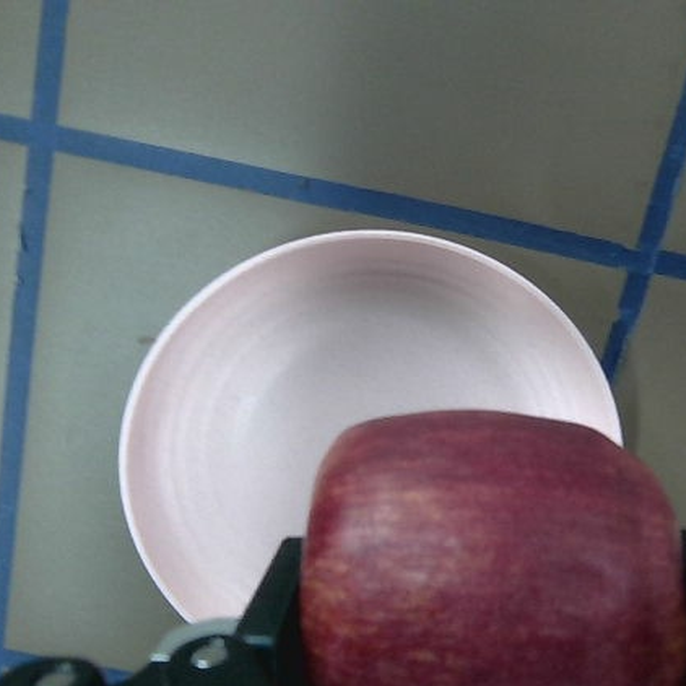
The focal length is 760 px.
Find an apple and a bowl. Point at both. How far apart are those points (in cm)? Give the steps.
Apple: pixel (493, 610), depth ≈ 11.8 cm
Bowl: pixel (334, 332), depth ≈ 30.8 cm
Offset in the image plane ≈ 7.5 cm
Depth offset = 30.8 - 11.8 = 19.0 cm
Total distance = sqrt(offset in the image plane^2 + depth offset^2) = sqrt(7.5^2 + 19.0^2) = 20.4 cm
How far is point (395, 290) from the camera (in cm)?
29.9
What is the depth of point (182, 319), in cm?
28.1
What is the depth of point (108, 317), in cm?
31.1
